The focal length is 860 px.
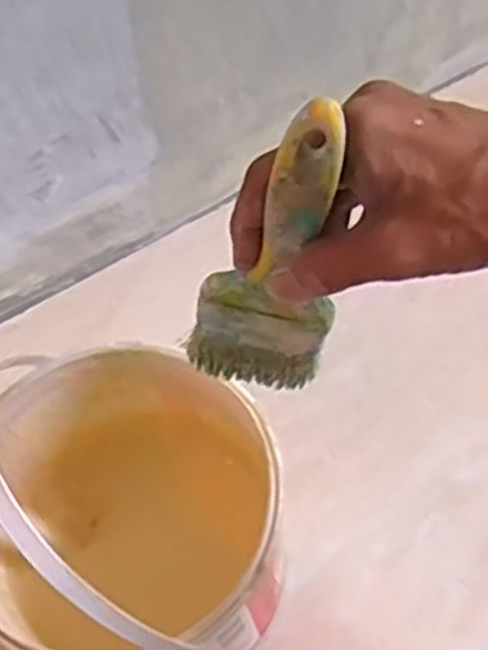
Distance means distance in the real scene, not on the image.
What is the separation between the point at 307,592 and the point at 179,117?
37.3cm

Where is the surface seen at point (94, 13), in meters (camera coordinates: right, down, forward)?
(-0.096, -0.201, 0.558)

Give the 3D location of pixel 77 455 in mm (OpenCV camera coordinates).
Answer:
(-114, 89, 594)

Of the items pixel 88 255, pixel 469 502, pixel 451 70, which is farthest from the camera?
pixel 451 70

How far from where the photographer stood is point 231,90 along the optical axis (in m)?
0.689

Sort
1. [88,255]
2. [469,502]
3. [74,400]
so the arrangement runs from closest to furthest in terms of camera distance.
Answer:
1. [74,400]
2. [469,502]
3. [88,255]

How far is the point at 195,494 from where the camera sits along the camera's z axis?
0.601m

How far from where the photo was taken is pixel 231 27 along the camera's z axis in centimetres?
63.4

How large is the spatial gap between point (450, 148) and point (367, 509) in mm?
405

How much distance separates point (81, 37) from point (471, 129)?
13.47 inches

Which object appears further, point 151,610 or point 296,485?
point 296,485

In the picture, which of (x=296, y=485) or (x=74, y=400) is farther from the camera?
(x=296, y=485)

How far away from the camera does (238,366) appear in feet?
1.432

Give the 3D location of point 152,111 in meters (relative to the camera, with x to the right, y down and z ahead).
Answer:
(-0.069, -0.162, 0.658)

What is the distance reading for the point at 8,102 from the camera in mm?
578

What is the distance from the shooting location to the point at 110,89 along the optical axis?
0.621 meters

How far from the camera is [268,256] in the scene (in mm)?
363

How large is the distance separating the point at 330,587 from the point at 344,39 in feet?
1.433

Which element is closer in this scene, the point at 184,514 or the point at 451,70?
the point at 184,514

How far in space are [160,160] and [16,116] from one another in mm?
146

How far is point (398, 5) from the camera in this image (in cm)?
71.8

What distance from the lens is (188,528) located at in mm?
601

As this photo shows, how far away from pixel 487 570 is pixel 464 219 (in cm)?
40.3
